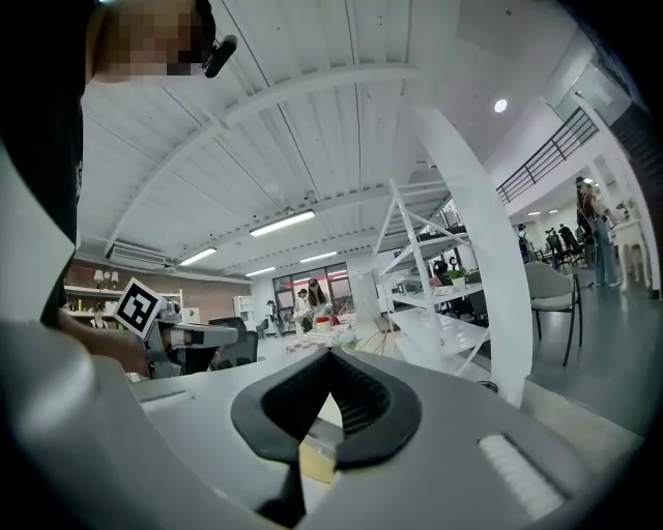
Who is nearer to the camera, the spot at (350, 202) or the spot at (349, 207)?
A) the spot at (349, 207) B) the spot at (350, 202)
=> B) the spot at (350, 202)
Which has the larger distance to the camera, the spot at (292, 204) or the spot at (336, 149)?
A) the spot at (292, 204) B) the spot at (336, 149)
=> A) the spot at (292, 204)
Depth to the spot at (318, 333), please.
A) 4 feet B) 6 feet
=> B) 6 feet
Answer this for the image: the spot at (422, 325) closer to the camera than the spot at (426, 210)?
A) Yes B) No
=> B) No
